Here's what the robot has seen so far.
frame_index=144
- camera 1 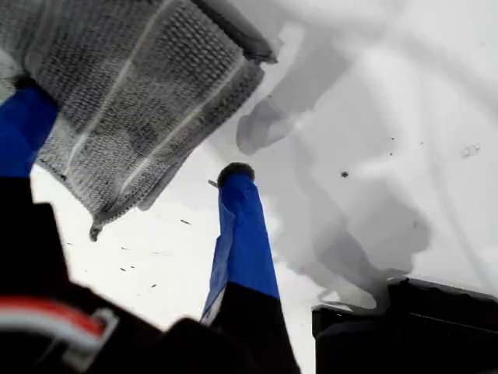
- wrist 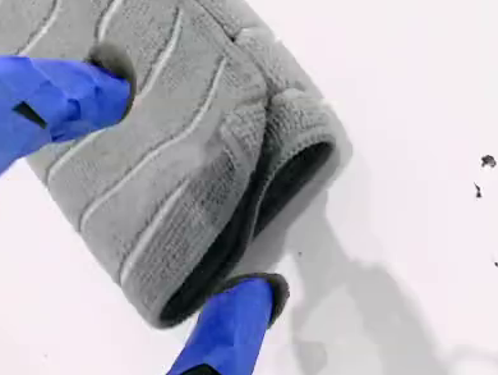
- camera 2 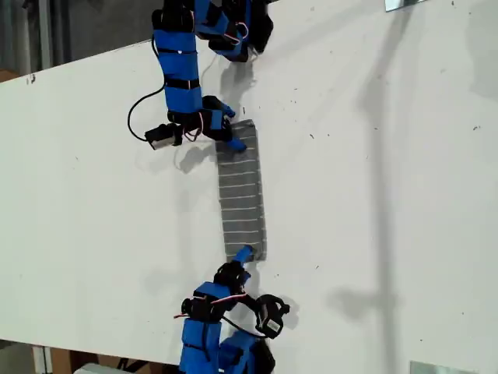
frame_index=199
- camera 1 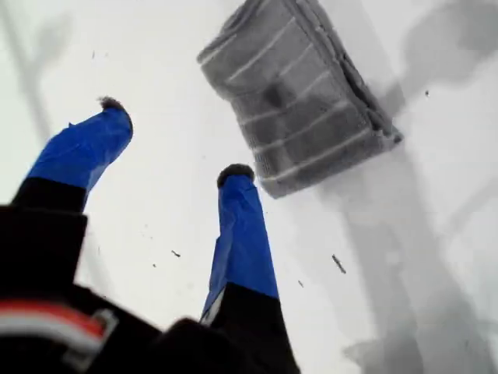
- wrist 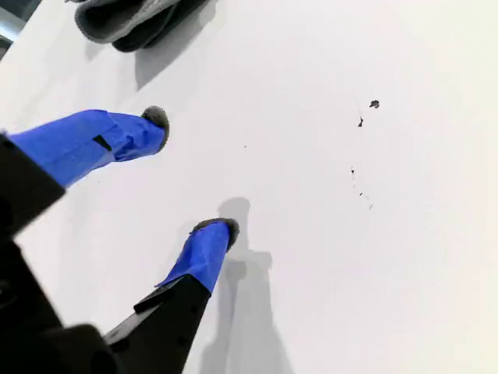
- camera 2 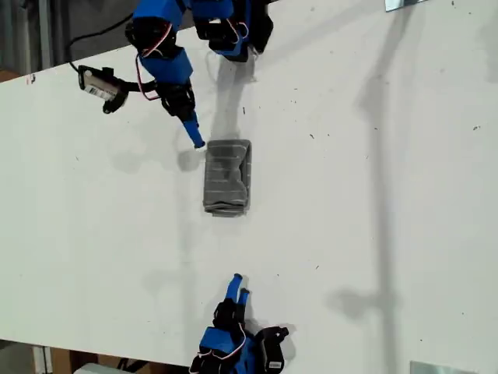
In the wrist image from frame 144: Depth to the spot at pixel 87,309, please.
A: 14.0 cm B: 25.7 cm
B

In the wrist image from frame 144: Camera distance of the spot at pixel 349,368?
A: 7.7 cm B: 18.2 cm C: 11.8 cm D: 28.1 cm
B

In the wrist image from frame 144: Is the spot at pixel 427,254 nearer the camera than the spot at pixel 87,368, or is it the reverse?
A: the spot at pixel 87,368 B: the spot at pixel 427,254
B

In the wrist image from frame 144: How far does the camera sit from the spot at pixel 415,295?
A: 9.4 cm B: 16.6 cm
B

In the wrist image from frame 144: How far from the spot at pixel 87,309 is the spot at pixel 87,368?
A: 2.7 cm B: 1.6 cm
A

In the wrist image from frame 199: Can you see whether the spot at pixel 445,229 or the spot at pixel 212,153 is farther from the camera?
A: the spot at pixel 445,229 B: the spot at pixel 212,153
B

